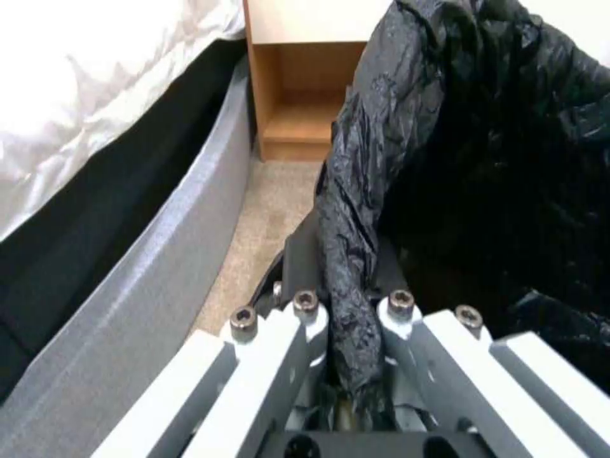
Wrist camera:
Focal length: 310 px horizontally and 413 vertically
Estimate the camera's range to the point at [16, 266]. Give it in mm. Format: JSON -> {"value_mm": 347}
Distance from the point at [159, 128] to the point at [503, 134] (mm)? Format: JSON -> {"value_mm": 559}
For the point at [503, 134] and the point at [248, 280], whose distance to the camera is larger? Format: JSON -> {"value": "point at [248, 280]"}
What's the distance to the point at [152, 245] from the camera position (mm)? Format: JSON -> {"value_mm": 510}
